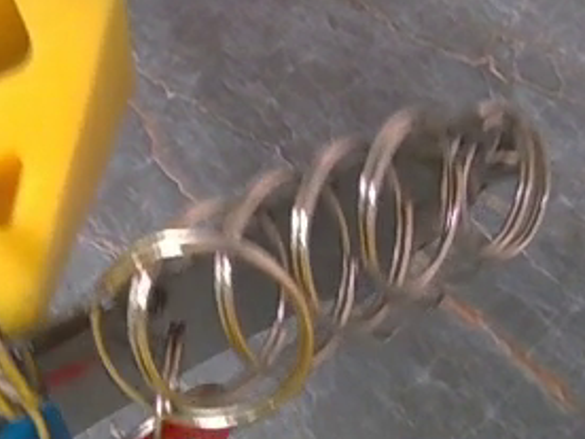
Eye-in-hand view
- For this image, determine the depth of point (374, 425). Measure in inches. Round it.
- ~10 inches.
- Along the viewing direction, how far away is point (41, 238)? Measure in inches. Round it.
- ~3 inches.
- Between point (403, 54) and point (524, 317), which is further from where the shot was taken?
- Point (403, 54).
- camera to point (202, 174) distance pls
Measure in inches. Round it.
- ~12 inches.
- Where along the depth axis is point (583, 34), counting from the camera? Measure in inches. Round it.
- ~13 inches.
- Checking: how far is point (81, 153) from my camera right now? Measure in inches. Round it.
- ~3 inches.
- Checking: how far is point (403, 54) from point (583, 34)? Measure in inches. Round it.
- ~3 inches.
